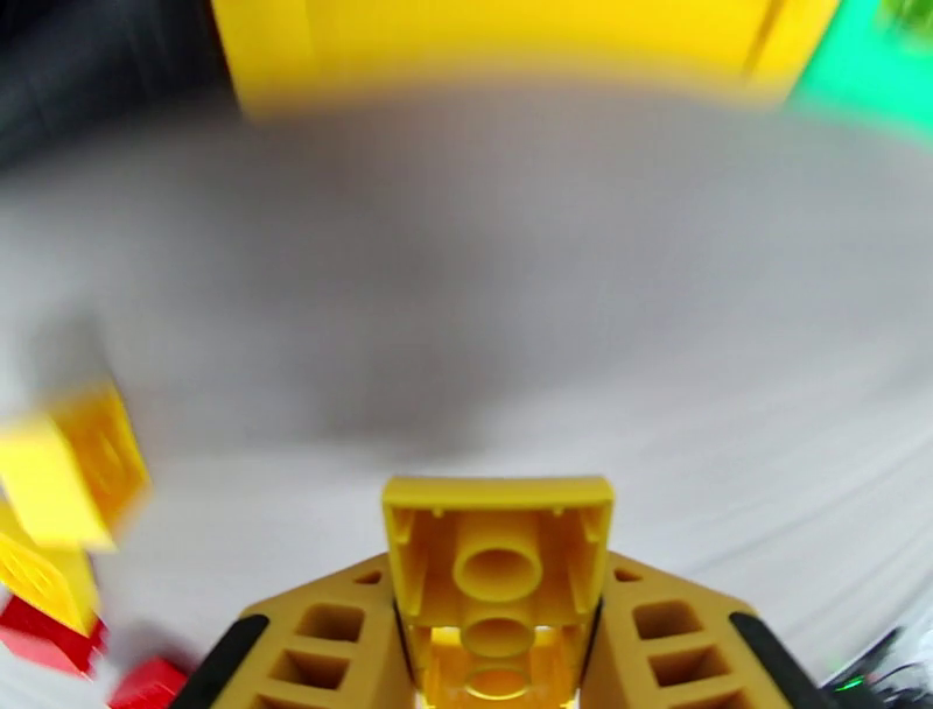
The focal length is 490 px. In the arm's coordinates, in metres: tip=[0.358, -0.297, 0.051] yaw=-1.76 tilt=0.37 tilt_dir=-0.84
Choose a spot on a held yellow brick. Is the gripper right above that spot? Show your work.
Held yellow brick: at (498, 547)
Going straight down, the gripper lands at: (493, 587)
Error right in the image ≈ -0.006 m
Error up in the image ≈ 0.025 m
Image right, in the arm's axes = (cos(yaw), sin(yaw)) = (cos(-1.76), sin(-1.76)) = (-0.188, -0.982)
Image up, in the arm's axes = (-sin(yaw), cos(yaw)) = (0.982, -0.188)
Move = error right × image right + error up × image up = -0.006 × (-0.188, -0.982) + 0.025 × (0.982, -0.188) = (0.026, 0.001) m
New position = tip + move = (0.358, -0.297) + (0.026, 0.001) = (0.384, -0.296) m
Distance to move = √(0.026² + 0.001²) = 0.026 m
Lined up (within 0.02 m)? 0.026 ≥ 0.02, so no
